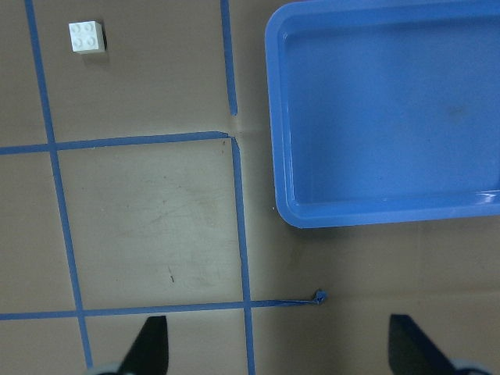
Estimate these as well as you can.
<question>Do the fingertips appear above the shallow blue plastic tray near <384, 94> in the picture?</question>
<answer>no</answer>
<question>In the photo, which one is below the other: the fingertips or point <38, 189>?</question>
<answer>the fingertips</answer>
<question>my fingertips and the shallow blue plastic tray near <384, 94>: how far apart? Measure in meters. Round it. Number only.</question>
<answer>0.37</answer>
